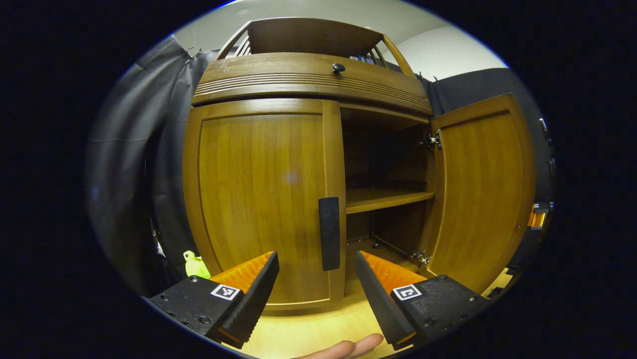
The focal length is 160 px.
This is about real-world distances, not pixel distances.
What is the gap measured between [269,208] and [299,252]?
0.344 ft

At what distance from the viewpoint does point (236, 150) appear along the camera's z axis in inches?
8.80

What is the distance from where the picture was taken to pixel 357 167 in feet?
2.237

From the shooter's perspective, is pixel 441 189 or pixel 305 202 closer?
pixel 305 202

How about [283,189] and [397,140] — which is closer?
[283,189]

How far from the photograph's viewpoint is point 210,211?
0.214 m

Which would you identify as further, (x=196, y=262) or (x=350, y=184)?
(x=350, y=184)

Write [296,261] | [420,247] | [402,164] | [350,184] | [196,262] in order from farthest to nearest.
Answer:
1. [350,184]
2. [402,164]
3. [420,247]
4. [196,262]
5. [296,261]

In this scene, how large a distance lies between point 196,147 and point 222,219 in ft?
0.464

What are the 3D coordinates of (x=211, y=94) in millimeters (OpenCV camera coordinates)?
(-192, -179, 198)

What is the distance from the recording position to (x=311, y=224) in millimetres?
259

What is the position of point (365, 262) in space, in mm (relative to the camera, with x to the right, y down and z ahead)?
(42, 80, 119)

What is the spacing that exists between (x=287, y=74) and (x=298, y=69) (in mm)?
28

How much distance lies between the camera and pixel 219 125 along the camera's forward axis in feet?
0.693

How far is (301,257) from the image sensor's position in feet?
0.846

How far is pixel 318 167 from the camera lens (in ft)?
0.846

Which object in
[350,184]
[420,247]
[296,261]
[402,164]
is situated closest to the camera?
[296,261]

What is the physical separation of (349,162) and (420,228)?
41.7 cm

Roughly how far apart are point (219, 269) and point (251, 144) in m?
0.269

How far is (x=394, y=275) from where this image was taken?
0.089m

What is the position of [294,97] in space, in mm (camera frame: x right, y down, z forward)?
(-41, -171, 248)

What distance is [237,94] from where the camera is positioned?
21.2 cm

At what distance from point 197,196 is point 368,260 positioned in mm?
258
